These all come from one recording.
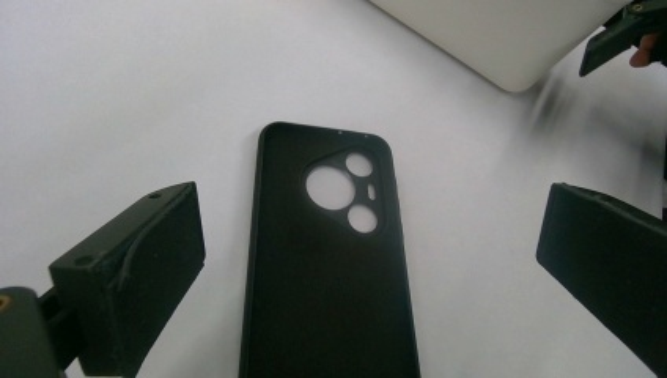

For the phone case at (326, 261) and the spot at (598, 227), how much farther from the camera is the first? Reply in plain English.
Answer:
Estimated 10 cm.
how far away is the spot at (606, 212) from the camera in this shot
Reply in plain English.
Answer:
Close to 7 cm.
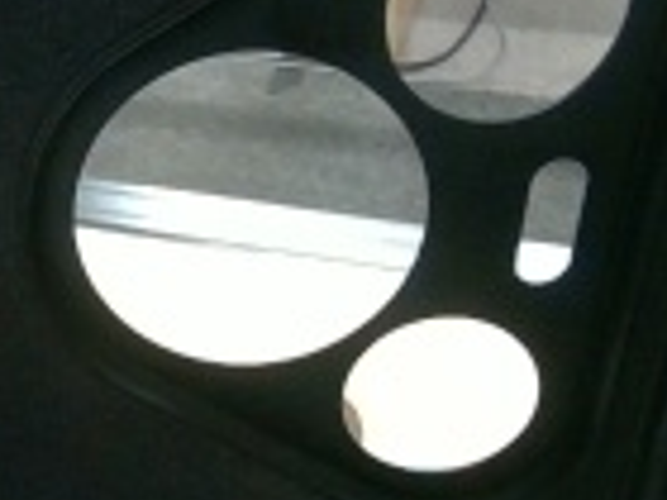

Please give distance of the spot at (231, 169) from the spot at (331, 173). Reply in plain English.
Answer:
14 cm
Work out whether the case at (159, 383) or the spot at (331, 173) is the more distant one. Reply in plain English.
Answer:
The spot at (331, 173) sits farther back.
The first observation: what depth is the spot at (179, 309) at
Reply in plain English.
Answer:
The depth is 15 cm.
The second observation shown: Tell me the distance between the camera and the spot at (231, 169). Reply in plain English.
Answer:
It's 147 cm away.
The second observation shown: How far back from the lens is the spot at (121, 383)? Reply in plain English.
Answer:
Roughly 8 cm.
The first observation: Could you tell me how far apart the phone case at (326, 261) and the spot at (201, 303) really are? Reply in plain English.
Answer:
Around 6 cm, point to point.
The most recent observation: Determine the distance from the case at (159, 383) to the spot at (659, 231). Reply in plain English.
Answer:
About 4 cm, straight-line.
